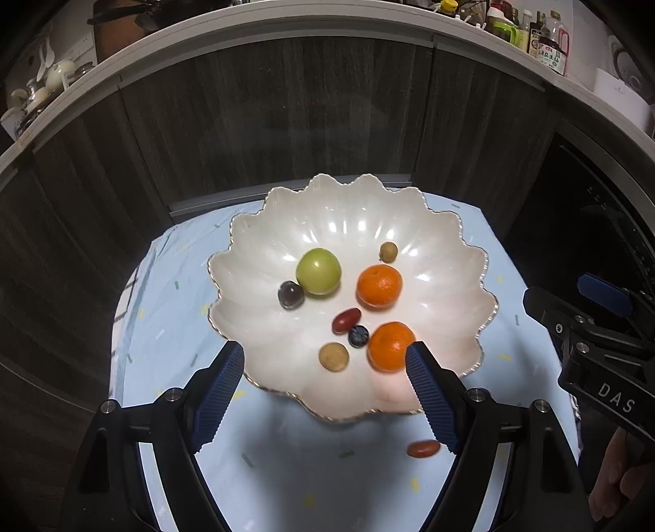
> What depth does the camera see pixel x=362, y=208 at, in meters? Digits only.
0.320
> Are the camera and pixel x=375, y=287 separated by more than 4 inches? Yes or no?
yes
